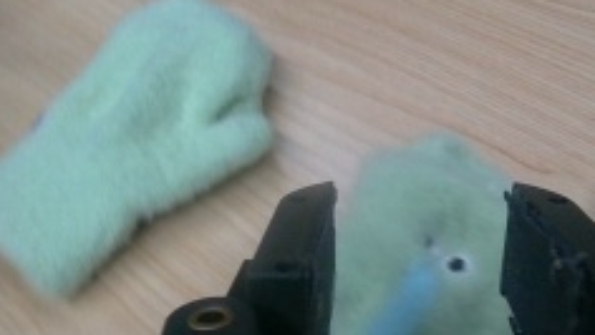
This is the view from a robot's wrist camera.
How long is the green mitten at (155,124) from one end to the other?
Roughly 0.107 meters.
